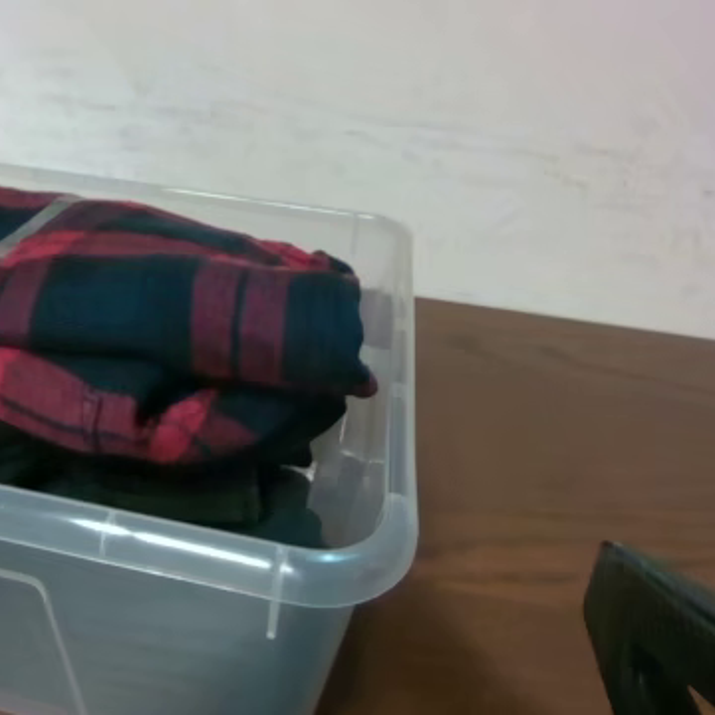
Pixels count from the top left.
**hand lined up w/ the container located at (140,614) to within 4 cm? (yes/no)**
no

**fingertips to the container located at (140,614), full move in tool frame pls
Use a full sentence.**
It's 3.9 cm to the left, 7.9 cm down and 7.0 cm forward in the gripper's frame.

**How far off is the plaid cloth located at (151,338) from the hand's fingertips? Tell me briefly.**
Roughly 12.1 cm.

